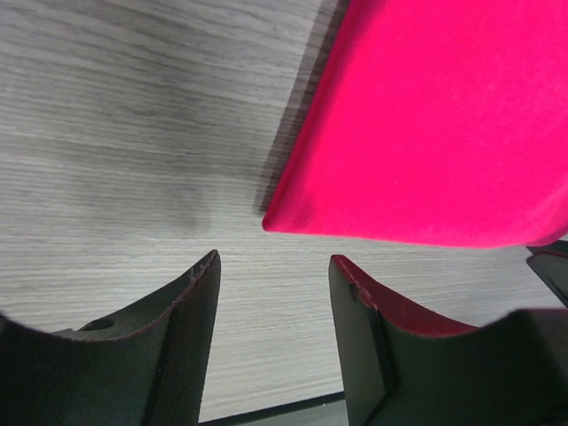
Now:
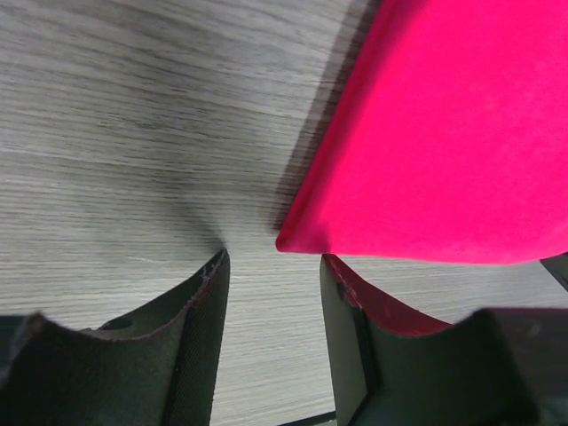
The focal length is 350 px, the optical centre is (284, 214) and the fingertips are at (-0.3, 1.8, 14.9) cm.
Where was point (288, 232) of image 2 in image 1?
[273, 214]
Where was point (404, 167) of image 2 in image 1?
[377, 152]
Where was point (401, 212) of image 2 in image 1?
[377, 195]
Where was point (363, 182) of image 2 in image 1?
[339, 165]
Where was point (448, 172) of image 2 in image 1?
[420, 157]
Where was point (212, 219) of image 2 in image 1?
[203, 200]
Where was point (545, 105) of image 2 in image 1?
[508, 95]
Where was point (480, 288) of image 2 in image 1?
[464, 275]
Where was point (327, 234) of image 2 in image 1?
[309, 217]
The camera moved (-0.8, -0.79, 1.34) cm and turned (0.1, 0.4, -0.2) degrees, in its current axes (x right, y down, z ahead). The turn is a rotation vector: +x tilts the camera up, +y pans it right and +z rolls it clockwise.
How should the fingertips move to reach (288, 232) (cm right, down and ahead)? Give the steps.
In image 1: (273, 214)
Lens distortion: small
Corrected for the turn = (273, 214) rotated by (-0.1, -0.4, 0.2) degrees = (271, 215)
Parallax in x = 271 − 288 = -17 px
Pixels from centre = 271 − 284 = -13 px
Depth = (focal length × move right − pixels from centre × move ahead) / parallax = (350 × (-0.8) − (-13) × 1.34) / (-17) = (-280 − (-17.42)) / (-17) = -262.58 / (-17) = 15.4 cm
Right of the camera = (x − centre x) × depth / focal length = (288 − 284) × 15.4 / 350 = 0.2 cm
Down from the camera = (y − centre y) × depth / focal length = (232 − 214) × 15.4 / 350 = 0.8 cm
From the fingertips = (right, down, depth) − fingertips = (0.2, 0.8, 15.4) − (-0.3, 1.8, 14.9) = (0.5, -1.0, 0.5) cm
Is that point where the fingertips would close? maybe
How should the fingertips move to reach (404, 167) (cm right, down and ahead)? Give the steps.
In image 1: (377, 152)
Lens distortion: small
Corrected for the turn = (377, 152) rotated by (-0.1, -0.4, 0.2) degrees = (375, 153)
Parallax in x = 375 − 404 = -29 px
Pixels from centre = 375 − 284 = 91 px
Depth = (focal length × move right − pixels from centre × move ahead) / parallax = (350 × (-0.8) − 91 × 1.34) / (-29) = (-280 − 121.94) / (-29) = -401.94 / (-29) = 13.9 cm
Right of the camera = (x − centre x) × depth / focal length = (404 − 284) × 13.9 / 350 = 4.8 cm
Down from the camera = (y − centre y) × depth / focal length = (167 − 214) × 13.9 / 350 = -1.9 cm
From the fingertips = (right, down, depth) − fingertips = (4.8, -1.9, 13.9) − (-0.3, 1.8, 14.9) = (5.1, -3.7, -1.0) cm
Is that point where the fingertips would close? no
